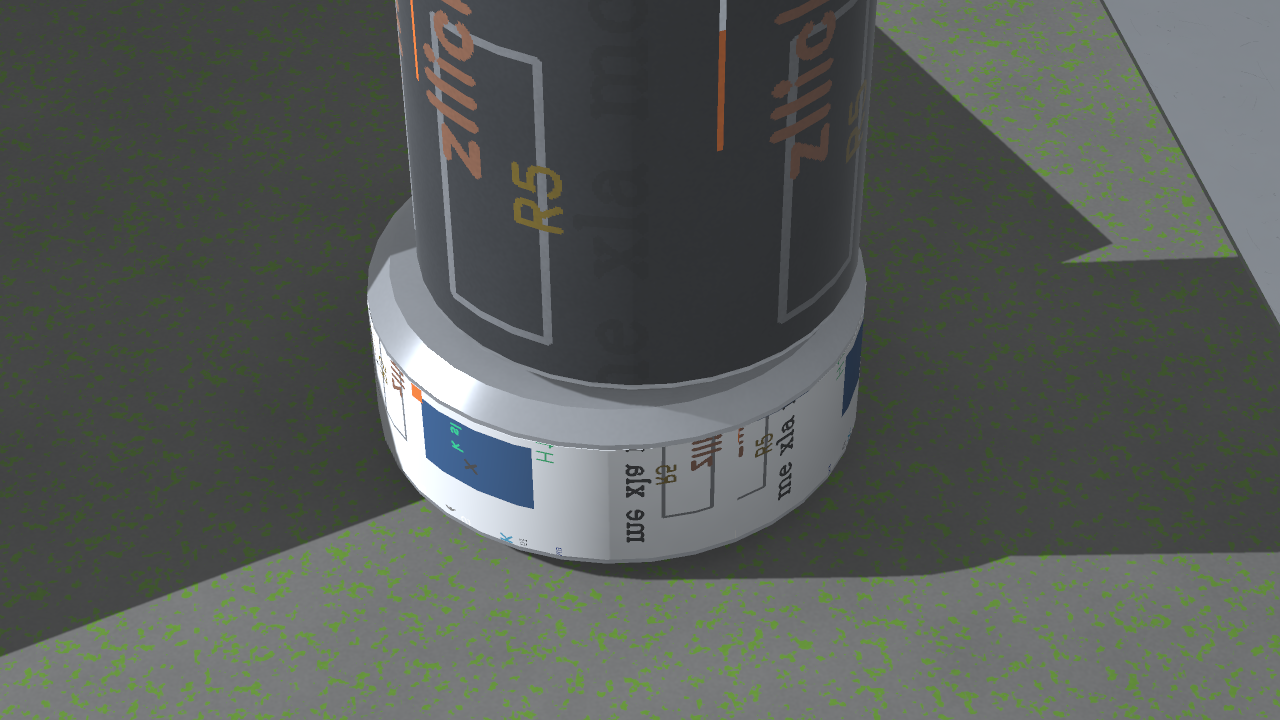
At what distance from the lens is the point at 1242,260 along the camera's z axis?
1.512 ft

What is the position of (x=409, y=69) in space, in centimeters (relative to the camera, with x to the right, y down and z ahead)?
(-3.5, -4.4, 36.3)

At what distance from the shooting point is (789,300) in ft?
1.23

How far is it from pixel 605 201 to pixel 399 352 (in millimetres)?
58

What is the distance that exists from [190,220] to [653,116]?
0.16 metres

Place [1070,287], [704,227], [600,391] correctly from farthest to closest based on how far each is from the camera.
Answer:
1. [1070,287]
2. [600,391]
3. [704,227]

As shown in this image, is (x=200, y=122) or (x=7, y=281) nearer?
(x=7, y=281)

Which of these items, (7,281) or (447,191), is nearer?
(447,191)

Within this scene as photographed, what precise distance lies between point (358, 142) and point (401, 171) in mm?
14

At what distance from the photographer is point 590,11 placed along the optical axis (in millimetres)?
329

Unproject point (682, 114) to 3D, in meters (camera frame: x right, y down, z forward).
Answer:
(0.006, -0.035, 0.340)

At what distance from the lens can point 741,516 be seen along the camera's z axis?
395mm

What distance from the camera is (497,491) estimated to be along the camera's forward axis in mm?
391

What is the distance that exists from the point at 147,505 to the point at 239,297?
5.6 centimetres

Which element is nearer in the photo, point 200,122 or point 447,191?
point 447,191

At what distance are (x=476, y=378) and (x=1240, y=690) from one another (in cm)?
13.1

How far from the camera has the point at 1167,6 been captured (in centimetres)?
218.9

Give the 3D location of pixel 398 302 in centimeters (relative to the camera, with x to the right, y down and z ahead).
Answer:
(-4.0, -1.0, 39.7)

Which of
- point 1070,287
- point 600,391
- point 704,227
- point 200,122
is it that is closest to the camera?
point 704,227

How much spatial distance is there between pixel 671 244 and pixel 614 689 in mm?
74

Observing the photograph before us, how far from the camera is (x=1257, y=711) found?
0.38m

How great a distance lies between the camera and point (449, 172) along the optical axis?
1.192 ft

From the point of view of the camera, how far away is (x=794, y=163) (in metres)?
0.36
